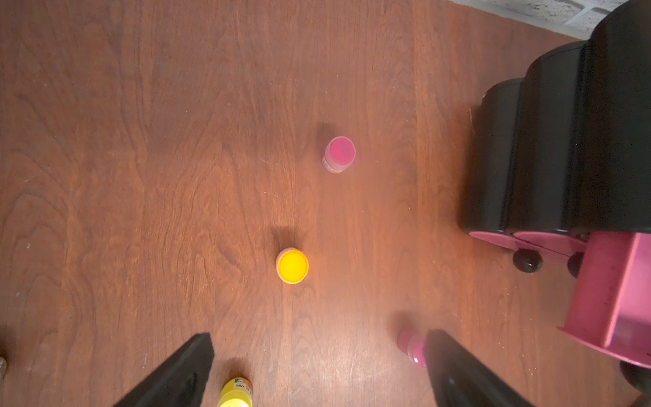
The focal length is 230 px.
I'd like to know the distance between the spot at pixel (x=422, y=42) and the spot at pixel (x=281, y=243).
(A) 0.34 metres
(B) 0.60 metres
A
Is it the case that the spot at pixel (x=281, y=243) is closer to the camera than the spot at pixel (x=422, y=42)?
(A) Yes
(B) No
A
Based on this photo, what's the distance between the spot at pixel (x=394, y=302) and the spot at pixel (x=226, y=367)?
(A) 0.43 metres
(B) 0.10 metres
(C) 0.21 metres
C
